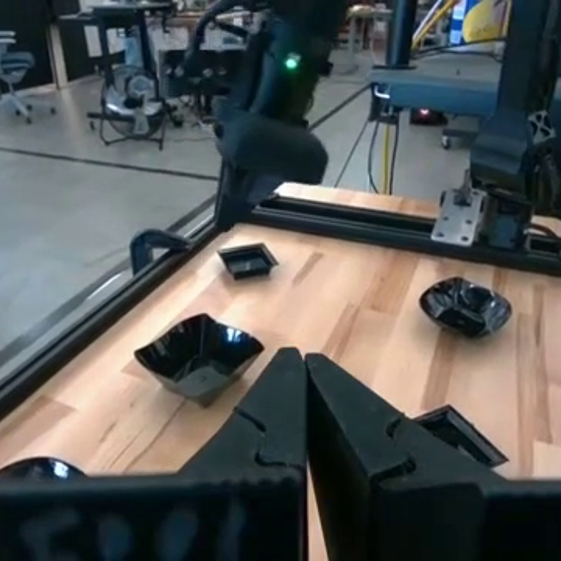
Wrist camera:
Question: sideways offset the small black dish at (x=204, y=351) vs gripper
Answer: My estimate is 6 cm left.

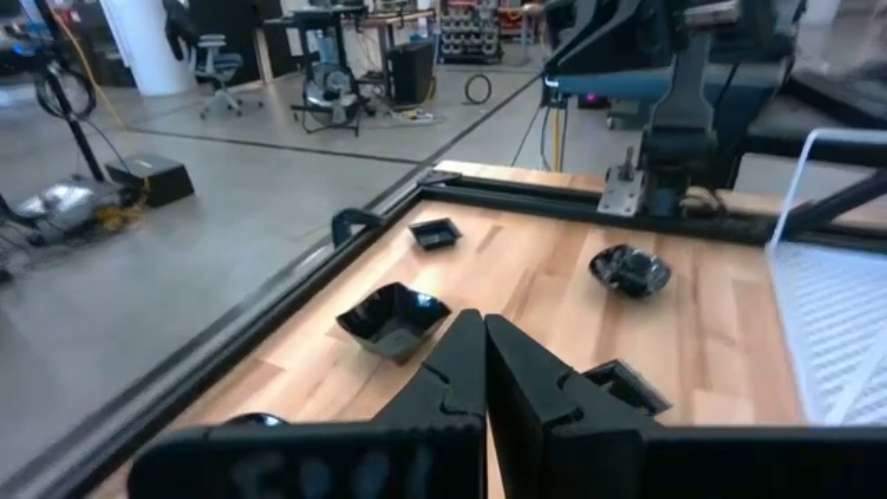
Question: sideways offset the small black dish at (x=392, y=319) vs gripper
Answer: My estimate is 7 cm left.

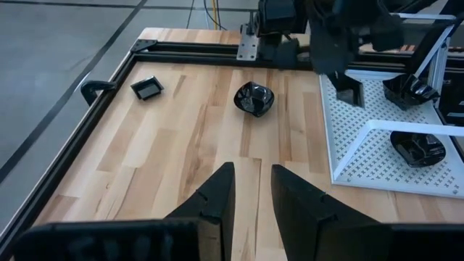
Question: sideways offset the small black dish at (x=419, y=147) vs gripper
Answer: My estimate is 32 cm right.

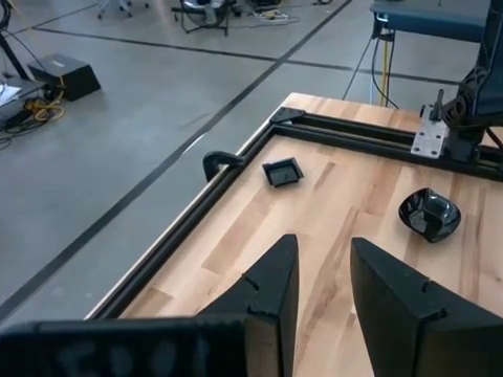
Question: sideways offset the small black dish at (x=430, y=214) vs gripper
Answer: My estimate is 19 cm right.

